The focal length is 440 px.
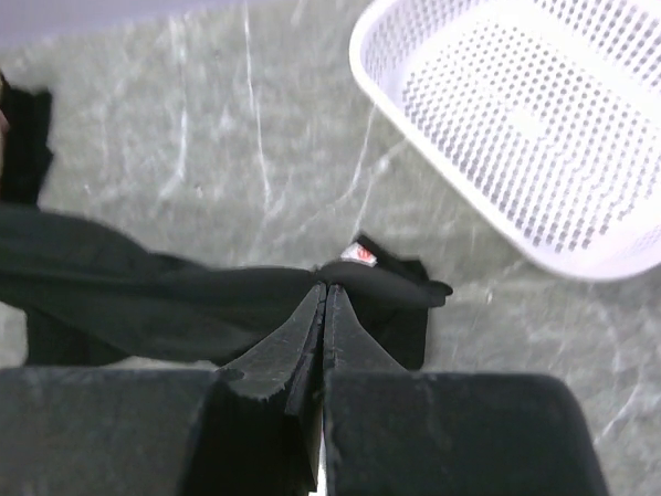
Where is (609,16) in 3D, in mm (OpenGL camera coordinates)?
(271, 225, -405)

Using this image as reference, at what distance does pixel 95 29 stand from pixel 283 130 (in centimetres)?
39.9

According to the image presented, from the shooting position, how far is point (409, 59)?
1.627 ft

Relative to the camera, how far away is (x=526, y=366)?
0.394 m

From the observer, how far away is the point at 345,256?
0.467 meters

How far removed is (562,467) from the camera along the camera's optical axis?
2.9 centimetres

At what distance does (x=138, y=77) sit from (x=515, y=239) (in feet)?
1.853

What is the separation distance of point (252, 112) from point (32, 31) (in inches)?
17.92

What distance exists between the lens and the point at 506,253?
1.394 feet

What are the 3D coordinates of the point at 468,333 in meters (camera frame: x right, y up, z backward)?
(0.133, -0.082, -0.415)

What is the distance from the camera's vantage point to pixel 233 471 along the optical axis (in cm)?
4.3

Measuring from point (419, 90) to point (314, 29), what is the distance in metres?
0.176

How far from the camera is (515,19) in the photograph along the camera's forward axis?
47.8 centimetres

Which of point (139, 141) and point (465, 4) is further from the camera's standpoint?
point (139, 141)

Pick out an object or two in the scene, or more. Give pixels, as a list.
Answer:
- small pinkish label (363,254)

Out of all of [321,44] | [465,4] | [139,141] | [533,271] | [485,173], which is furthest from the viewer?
[139,141]

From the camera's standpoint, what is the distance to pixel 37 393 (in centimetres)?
3.4

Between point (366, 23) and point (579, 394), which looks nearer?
point (579, 394)
